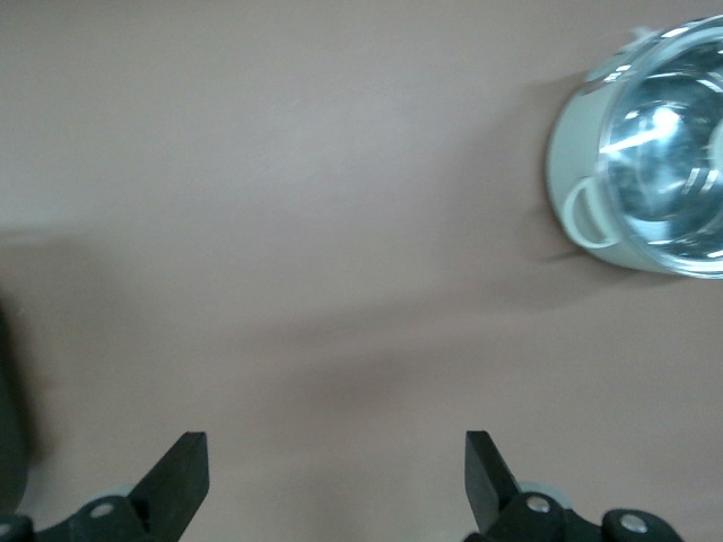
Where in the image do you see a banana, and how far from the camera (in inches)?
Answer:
The camera can't see the banana from here.
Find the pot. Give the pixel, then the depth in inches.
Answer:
(655, 169), 20in
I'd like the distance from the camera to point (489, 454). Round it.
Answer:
Point (489, 454) sits about 5in away.
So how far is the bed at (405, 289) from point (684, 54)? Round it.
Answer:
I don't see the bed anywhere in the frame.
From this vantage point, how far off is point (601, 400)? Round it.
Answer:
About 23in from the camera.
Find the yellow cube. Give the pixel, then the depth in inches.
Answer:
The camera can't see the yellow cube from here.
